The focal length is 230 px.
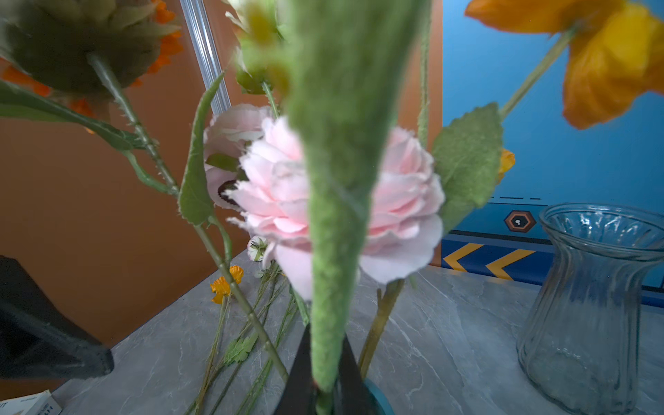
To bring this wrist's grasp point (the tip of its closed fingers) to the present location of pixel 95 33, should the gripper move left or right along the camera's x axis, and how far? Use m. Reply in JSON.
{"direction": "left", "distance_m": 0.111}

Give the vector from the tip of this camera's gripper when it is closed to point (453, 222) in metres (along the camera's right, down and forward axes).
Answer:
(0.051, -0.042, -0.005)

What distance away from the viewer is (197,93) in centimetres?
68.7

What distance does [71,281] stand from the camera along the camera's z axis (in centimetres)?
48.0

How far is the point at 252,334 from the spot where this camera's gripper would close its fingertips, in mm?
435

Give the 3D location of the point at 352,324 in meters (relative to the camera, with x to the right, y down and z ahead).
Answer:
(0.054, 0.219, 0.437)

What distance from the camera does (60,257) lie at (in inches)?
18.33

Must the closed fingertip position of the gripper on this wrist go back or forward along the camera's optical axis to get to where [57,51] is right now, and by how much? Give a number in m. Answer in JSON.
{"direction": "forward", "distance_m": 0.018}

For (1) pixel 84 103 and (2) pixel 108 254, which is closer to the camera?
(1) pixel 84 103

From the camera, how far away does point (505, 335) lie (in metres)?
0.370

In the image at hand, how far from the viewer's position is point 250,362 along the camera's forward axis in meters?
0.404

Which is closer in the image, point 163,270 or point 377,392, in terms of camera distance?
point 377,392

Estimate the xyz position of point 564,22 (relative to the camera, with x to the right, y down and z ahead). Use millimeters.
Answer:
(88, -61, 85)

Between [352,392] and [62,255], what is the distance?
2.211 feet

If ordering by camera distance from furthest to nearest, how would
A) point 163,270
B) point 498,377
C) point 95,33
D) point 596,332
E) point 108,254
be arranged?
point 163,270 → point 108,254 → point 498,377 → point 596,332 → point 95,33

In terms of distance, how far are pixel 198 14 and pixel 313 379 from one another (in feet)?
2.792

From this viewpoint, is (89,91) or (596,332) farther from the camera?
(596,332)

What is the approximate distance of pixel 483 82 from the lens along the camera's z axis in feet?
1.333

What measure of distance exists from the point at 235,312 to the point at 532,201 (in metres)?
0.632

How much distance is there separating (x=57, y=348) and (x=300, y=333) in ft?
1.221

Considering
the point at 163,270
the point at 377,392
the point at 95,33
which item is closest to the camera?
the point at 95,33

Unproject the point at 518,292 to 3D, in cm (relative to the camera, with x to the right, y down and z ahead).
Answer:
(36.7, 16.2, 44.0)

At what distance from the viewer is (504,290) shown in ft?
1.467

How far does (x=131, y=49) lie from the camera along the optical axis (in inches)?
5.00

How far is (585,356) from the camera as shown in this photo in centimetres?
25.7

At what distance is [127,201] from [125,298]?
0.218 metres

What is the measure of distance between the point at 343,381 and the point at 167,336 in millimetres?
583
